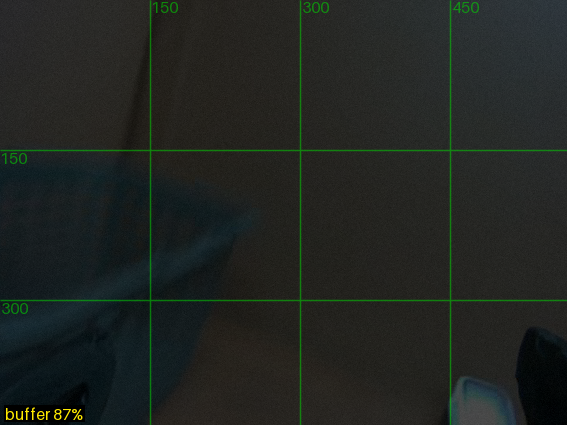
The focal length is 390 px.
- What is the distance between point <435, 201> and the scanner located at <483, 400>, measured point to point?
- Approx. 13.2 inches
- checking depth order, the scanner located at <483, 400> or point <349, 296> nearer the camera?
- The scanner located at <483, 400>
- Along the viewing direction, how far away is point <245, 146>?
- Approx. 29.3 inches
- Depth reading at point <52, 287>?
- Approx. 22.8 inches
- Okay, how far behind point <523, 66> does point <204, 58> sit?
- Approx. 6.8 inches
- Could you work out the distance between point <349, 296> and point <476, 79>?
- Approx. 17.2 inches
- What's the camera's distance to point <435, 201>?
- Approx. 25.4 inches
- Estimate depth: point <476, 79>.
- Approx. 23.7 inches
